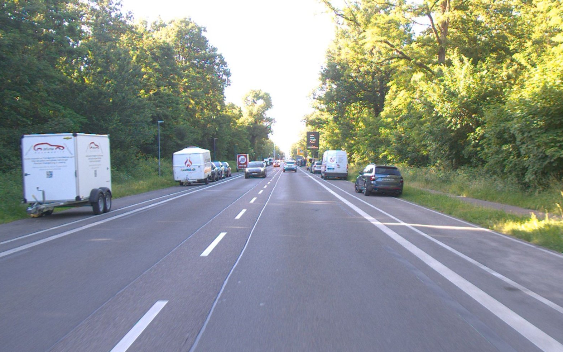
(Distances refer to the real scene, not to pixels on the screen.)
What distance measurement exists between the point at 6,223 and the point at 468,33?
34974 millimetres

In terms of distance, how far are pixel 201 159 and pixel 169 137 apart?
36694mm

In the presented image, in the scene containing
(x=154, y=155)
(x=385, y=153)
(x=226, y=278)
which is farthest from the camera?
(x=154, y=155)

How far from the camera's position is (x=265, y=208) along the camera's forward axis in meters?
18.9

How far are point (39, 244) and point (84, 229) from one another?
2312mm

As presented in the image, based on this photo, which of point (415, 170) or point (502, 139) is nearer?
point (502, 139)

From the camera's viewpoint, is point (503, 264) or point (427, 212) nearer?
point (503, 264)

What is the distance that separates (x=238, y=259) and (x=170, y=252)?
1407 millimetres

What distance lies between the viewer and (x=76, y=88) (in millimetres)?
38277

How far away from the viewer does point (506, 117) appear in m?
26.5

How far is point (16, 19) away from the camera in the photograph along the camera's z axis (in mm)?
34900

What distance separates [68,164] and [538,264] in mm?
12919

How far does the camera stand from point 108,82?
3917 centimetres

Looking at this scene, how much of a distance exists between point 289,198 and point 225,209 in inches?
222

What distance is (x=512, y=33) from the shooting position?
143 ft

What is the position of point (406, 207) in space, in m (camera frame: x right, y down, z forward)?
(4.25, 1.03, 19.56)

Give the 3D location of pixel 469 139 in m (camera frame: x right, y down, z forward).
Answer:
(10.84, -2.01, 32.89)

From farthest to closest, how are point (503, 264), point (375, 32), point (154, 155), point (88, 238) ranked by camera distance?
point (154, 155), point (375, 32), point (88, 238), point (503, 264)

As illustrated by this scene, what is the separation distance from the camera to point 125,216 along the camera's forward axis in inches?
669

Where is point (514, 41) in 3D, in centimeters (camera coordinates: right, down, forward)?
(1797, -988, 4357)

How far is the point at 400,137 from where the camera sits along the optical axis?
5031 centimetres

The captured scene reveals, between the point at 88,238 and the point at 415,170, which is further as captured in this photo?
the point at 415,170

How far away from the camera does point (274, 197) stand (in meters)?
23.9
